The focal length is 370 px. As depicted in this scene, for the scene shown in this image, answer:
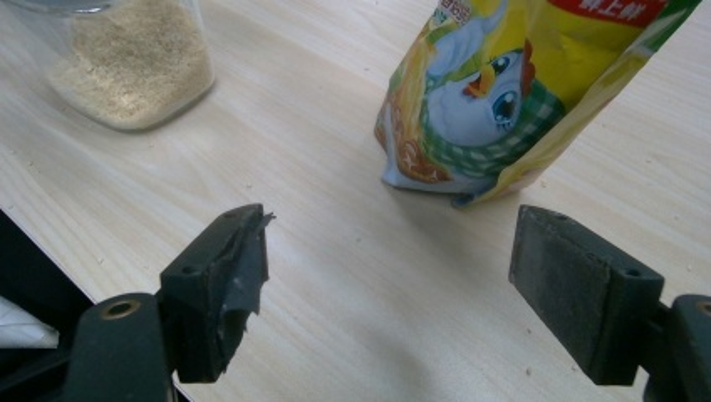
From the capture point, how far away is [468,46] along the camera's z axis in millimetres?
131

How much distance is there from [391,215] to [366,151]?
0.042m

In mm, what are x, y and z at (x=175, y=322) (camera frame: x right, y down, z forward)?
(-32, 22, 65)

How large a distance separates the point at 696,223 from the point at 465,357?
5.78 inches

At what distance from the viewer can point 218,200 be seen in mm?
179

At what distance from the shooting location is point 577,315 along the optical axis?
0.075 m

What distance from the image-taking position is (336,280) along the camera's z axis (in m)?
0.160

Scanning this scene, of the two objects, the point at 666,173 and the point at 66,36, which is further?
the point at 666,173

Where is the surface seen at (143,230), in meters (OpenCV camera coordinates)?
(-0.098, 0.013, 0.169)

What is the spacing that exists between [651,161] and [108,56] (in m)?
0.301

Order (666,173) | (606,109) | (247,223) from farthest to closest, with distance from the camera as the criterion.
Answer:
(606,109)
(666,173)
(247,223)

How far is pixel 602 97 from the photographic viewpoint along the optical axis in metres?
0.097

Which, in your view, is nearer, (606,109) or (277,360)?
(277,360)

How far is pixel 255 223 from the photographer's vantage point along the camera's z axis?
0.092 meters

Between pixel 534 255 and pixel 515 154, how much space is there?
4.2 centimetres

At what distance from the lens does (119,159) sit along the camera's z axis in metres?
0.191

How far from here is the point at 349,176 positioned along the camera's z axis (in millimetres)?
192
